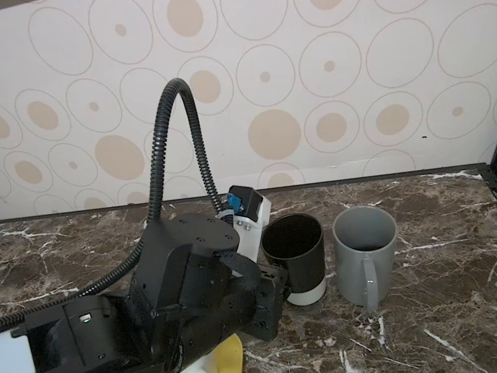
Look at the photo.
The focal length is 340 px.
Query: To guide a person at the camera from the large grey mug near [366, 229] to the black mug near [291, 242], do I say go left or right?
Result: left
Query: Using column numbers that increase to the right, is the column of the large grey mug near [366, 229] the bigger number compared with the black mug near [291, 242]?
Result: yes
